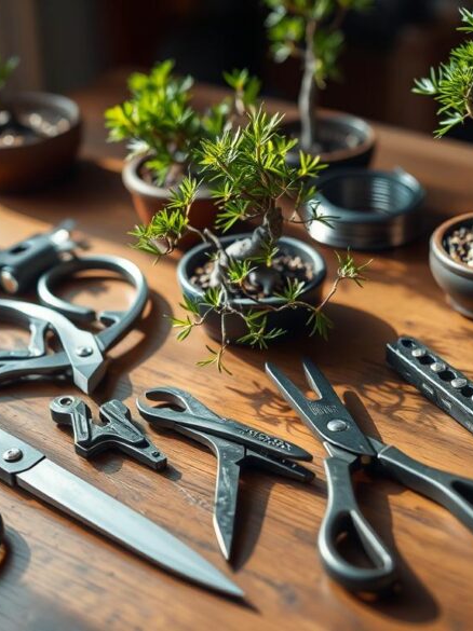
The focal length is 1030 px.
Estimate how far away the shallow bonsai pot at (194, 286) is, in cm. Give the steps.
Edges: (176, 277), (326, 277)
Real size across the line of sight ≈ 14.8 cm
Size in pixels = 326 - 176 = 150 px
Distance from the camera = focal length × real size / size in pixels = 1030 × 14.8 / 150 = 101.6 cm
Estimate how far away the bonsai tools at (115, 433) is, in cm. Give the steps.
Edges: (51, 401), (167, 467)
Real size across the line of sight ≈ 11.6 cm
Size in pixels = √((167 - 51)² + (467 - 401)²) = 133 px
Distance from the camera = focal length × real size / size in pixels = 1030 × 11.6 / 133 = 89.8 cm
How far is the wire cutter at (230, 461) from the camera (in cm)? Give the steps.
Edges: (138, 397), (232, 559)
Real size across the line of sight ≈ 15.8 cm
Size in pixels = √((232 - 138)² + (559 - 397)²) = 187 px
Distance from the camera = focal length × real size / size in pixels = 1030 × 15.8 / 187 = 87.0 cm
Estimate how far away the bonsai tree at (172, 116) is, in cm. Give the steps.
Edges: (147, 176), (257, 77)
Real size across the line of sight ≈ 16.5 cm
Size in pixels = √((257 - 147)² + (176 - 77)²) = 148 px
Distance from the camera = focal length × real size / size in pixels = 1030 × 16.5 / 148 = 114.8 cm
